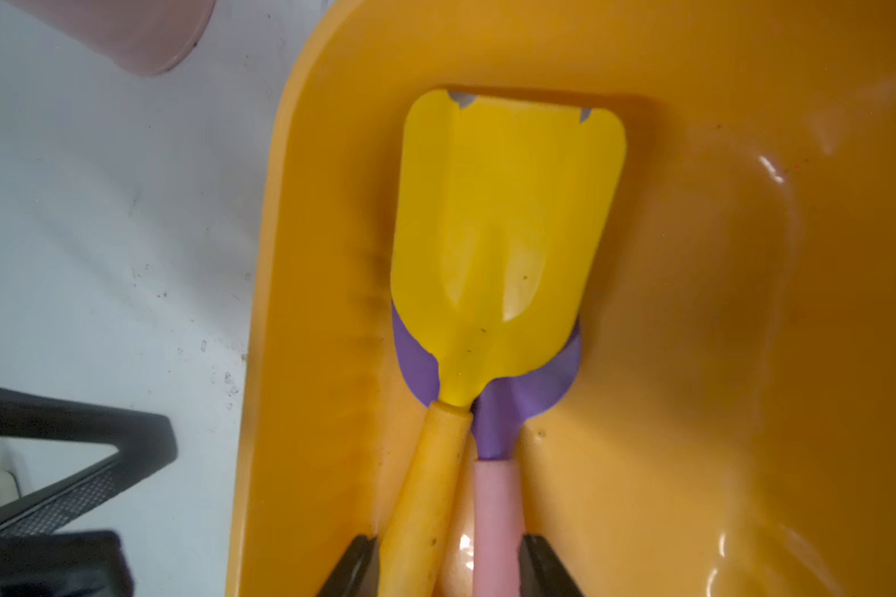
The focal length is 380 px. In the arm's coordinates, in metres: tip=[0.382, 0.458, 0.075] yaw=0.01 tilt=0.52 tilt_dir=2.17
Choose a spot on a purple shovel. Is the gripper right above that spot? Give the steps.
Purple shovel: at (515, 399)
Where the gripper would land: (475, 488)
Gap right in the image ≈ 0.012 m
Gap up in the image ≈ 0.030 m
Image right, in the arm's axes = (cos(yaw), sin(yaw)) = (cos(0.01), sin(0.01)) = (1.000, 0.010)
Image up, in the arm's axes = (-sin(yaw), cos(yaw)) = (-0.010, 1.000)
Move = gap right × image right + gap up × image up = 0.012 × (1.000, 0.010) + 0.030 × (-0.010, 1.000) = (0.012, 0.030) m
New position = tip + move = (0.382, 0.458) + (0.012, 0.030) = (0.394, 0.488) m
Distance to move = √(0.012² + 0.030²) = 0.032 m
Lined up (within 0.02 m)? 0.032 ≥ 0.02, so no
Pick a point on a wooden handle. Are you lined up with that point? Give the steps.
Wooden handle: at (412, 541)
Where the gripper would land: (475, 488)
Gap right in the image ≈ -0.020 m
Gap up in the image ≈ -0.016 m
Image right, in the arm's axes = (cos(yaw), sin(yaw)) = (cos(0.01), sin(0.01)) = (1.000, 0.010)
Image up, in the arm's axes = (-sin(yaw), cos(yaw)) = (-0.010, 1.000)
Move = gap right × image right + gap up × image up = -0.020 × (1.000, 0.010) + (-0.016) × (-0.010, 1.000) = (-0.020, -0.016) m
New position = tip + move = (0.382, 0.458) + (-0.020, -0.016) = (0.362, 0.442) m
Distance to move = √((-0.020)² + (-0.016)²) = 0.026 m
Lined up (within 0.02 m)? 0.026 ≥ 0.02, so no
